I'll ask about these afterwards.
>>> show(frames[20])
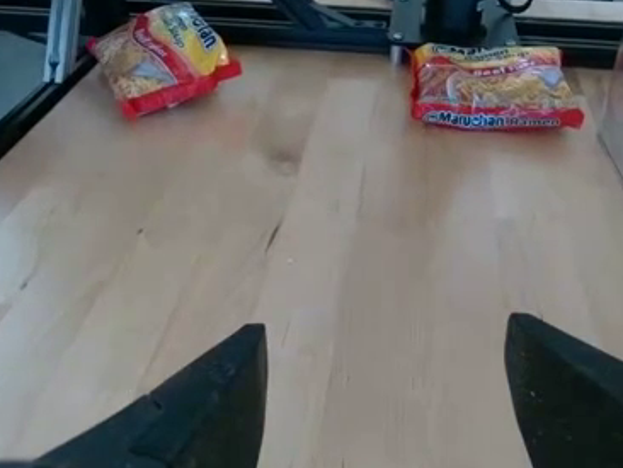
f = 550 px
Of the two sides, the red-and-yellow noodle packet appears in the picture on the left.
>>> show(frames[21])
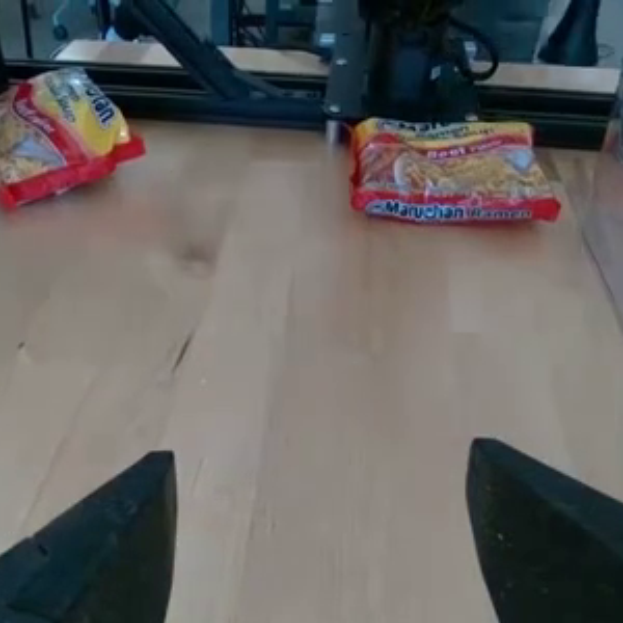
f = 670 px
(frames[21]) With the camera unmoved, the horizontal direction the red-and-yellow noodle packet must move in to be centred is left.
